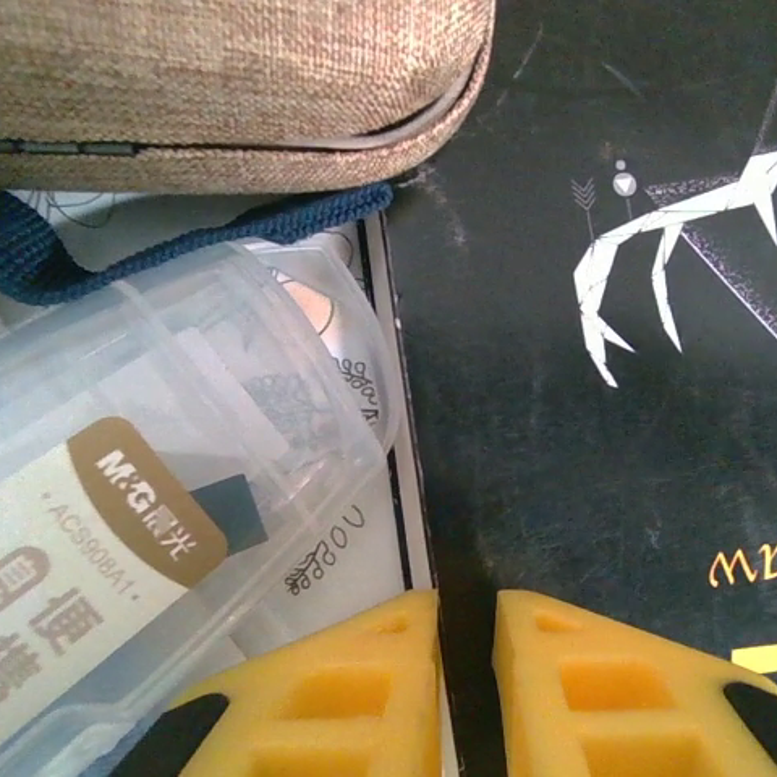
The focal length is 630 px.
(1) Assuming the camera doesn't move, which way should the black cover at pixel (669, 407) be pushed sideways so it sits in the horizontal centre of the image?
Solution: left
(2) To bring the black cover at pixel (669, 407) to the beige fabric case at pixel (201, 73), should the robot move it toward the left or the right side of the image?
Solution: left
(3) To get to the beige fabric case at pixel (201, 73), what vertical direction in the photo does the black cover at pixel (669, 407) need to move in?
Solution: up
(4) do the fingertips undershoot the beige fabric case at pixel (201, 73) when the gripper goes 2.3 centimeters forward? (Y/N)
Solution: N
